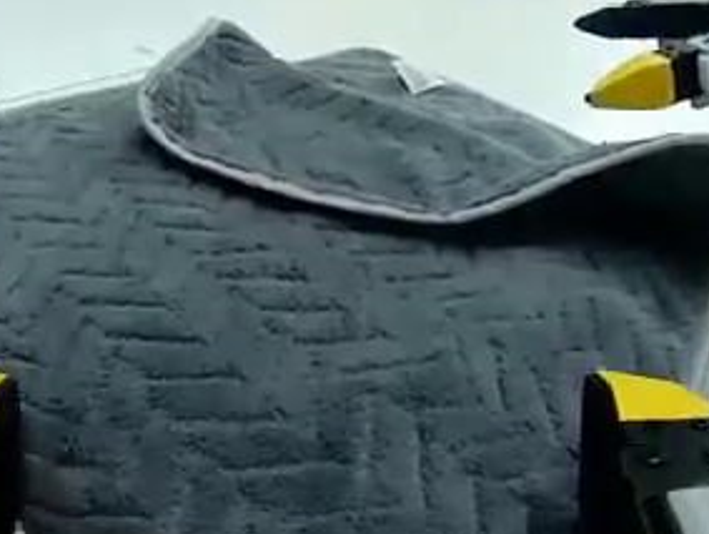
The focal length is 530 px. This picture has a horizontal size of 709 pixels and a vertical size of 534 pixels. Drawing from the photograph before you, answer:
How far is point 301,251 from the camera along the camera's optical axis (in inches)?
8.24

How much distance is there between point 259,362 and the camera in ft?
0.543

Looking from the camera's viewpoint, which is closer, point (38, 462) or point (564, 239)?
point (38, 462)

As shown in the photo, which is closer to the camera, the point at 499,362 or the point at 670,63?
the point at 499,362

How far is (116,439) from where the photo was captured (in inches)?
5.20

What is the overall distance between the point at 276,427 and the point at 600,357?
12.3 centimetres

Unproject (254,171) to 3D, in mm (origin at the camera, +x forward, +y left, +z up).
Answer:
(227, 44, 41)

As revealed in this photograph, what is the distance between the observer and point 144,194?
216 millimetres

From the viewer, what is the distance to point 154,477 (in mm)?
127

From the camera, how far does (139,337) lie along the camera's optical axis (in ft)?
0.529

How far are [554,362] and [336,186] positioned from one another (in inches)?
4.71

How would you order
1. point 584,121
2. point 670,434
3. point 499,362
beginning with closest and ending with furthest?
point 670,434, point 499,362, point 584,121

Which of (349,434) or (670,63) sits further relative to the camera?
(670,63)

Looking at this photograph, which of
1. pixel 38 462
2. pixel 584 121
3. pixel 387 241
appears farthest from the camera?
pixel 584 121

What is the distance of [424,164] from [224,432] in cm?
17.3

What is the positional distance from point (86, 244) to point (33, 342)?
0.172 ft

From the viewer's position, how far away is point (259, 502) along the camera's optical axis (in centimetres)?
13.0

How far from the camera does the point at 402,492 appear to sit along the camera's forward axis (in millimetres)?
140

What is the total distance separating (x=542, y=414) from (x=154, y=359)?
126mm

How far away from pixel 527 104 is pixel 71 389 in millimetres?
381

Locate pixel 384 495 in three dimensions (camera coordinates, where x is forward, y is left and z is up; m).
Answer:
(0.139, -0.010, -0.064)

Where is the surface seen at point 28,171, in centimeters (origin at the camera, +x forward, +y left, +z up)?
(20.8, 14.9, 3.8)

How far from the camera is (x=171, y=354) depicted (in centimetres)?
16.0
